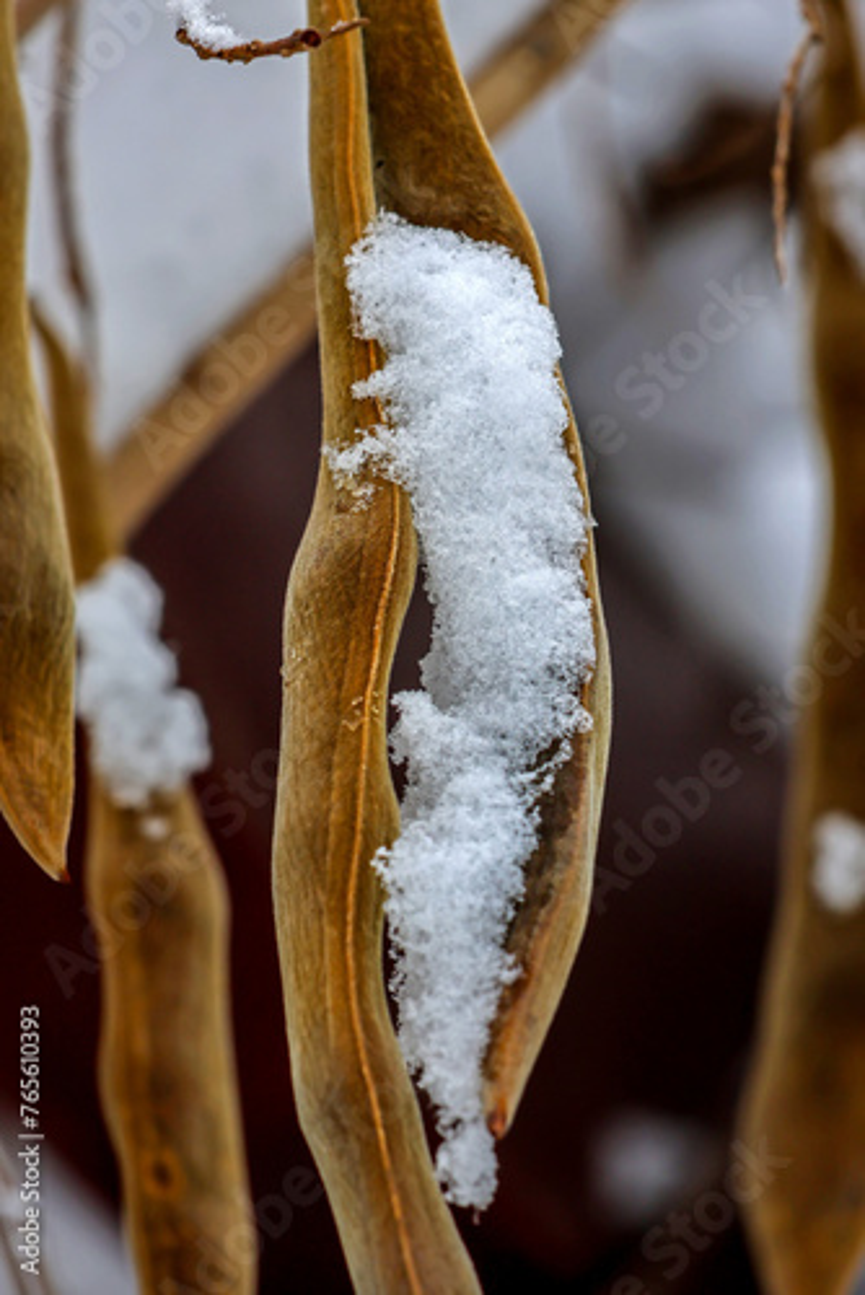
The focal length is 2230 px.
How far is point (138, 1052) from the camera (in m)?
0.196
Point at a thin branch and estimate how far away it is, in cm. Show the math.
Location: (270, 47)
Opposite edges: (179, 42), (366, 24)
Apparent span = sqrt((366 - 179)^2 + (42 - 24)^2) = 188 px
Real span ≈ 1.2 cm
Depth = focal length * real span / apparent span = 2230 * 1.2 / 188 = 14.2 cm
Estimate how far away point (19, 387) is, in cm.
15.7
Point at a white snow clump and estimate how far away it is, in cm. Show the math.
Location: (133, 690)
Opposite edges: (110, 563), (156, 793)
Apparent span = sqrt((156 - 110)^2 + (793 - 563)^2) = 235 px
Real span ≈ 2.3 cm
Depth = focal length * real span / apparent span = 2230 * 2.3 / 235 = 21.8 cm
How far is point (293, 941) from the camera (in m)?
0.144
